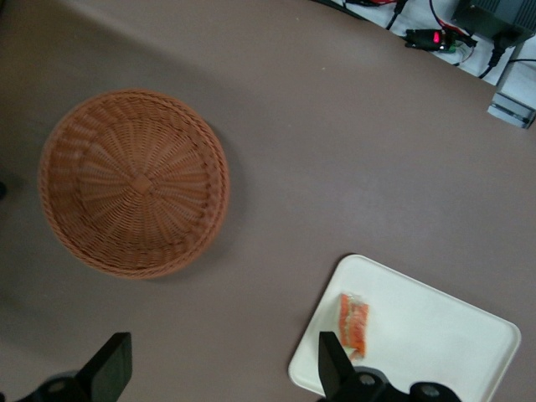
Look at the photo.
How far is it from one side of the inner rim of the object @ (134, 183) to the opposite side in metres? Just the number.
0.275

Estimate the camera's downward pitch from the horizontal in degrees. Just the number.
86

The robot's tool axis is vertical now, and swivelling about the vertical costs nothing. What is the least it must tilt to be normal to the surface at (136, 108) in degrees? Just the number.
55

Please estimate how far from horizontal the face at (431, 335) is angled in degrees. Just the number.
0

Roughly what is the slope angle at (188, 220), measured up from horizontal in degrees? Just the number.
3

